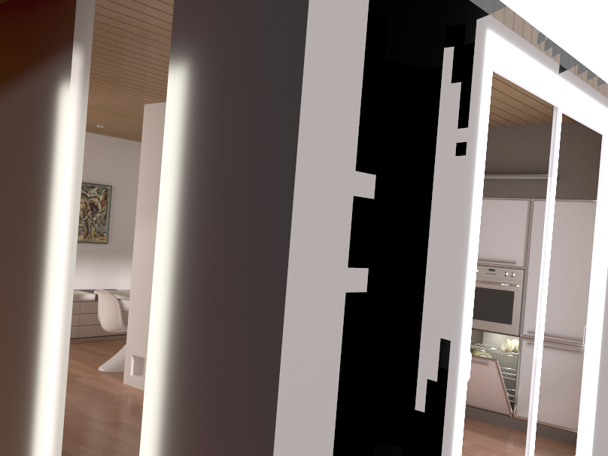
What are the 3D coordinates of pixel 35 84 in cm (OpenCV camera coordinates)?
(-135, -72, 331)

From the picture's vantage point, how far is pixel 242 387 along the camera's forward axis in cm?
231

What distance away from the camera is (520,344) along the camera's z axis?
597cm

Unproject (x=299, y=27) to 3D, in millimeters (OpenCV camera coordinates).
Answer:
(-15, -667, 2233)

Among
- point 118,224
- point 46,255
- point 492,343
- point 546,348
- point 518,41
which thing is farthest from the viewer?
point 118,224

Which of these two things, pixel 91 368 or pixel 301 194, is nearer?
pixel 301 194

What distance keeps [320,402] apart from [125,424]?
3178 mm

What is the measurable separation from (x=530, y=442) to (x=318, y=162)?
281 centimetres

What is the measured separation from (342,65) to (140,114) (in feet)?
16.4

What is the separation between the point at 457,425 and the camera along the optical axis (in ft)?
10.7

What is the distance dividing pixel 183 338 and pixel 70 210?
3.40 ft

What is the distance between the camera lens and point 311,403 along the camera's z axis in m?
2.35

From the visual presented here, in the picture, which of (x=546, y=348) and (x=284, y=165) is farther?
(x=546, y=348)

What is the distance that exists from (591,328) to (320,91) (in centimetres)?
369

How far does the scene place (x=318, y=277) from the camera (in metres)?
2.34

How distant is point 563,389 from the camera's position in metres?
5.72

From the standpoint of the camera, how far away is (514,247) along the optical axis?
6.06 metres

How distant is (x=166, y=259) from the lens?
260 cm

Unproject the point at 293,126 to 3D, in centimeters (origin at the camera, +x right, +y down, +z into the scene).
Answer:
(-4, -34, 223)

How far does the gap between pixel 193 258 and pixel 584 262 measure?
421cm

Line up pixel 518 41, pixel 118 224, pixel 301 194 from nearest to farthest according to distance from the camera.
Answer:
1. pixel 301 194
2. pixel 518 41
3. pixel 118 224

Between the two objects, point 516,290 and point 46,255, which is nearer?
point 46,255

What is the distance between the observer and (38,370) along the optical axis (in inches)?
124
